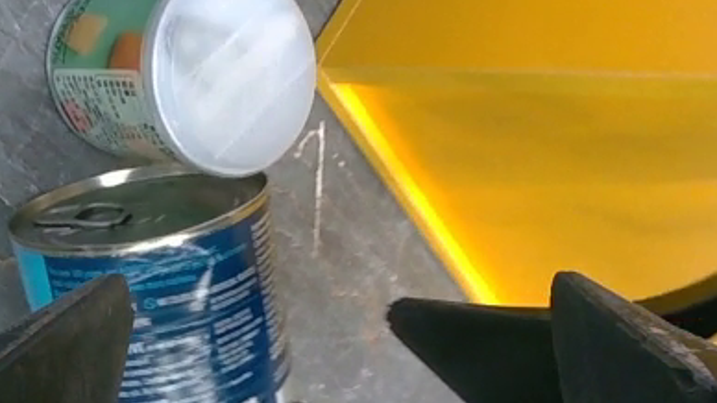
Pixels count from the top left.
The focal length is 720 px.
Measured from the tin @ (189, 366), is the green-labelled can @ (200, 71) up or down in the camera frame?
up
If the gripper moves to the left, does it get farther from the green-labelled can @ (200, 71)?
no
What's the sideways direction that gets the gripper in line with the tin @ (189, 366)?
left
